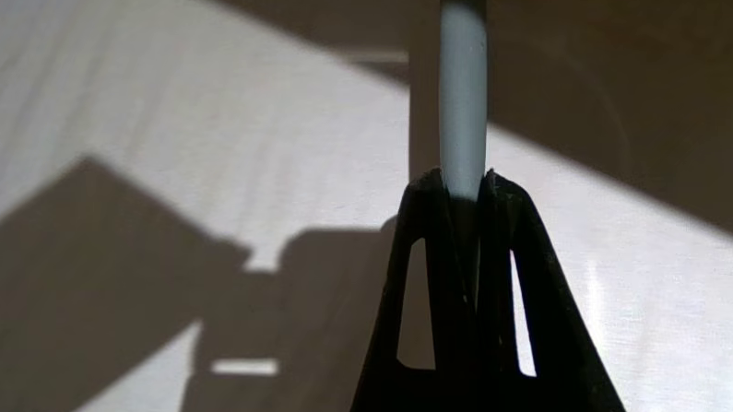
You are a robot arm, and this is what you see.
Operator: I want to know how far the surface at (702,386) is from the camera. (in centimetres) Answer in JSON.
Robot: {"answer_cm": 16.1}
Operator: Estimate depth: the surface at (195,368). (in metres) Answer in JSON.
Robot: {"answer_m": 0.165}
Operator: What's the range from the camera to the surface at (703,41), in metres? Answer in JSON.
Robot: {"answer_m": 0.182}
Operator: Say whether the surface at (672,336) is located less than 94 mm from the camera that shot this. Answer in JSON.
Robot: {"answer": false}
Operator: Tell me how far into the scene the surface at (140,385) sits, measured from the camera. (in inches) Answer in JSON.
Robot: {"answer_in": 6.5}
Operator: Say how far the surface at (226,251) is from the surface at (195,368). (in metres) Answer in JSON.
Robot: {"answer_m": 0.033}
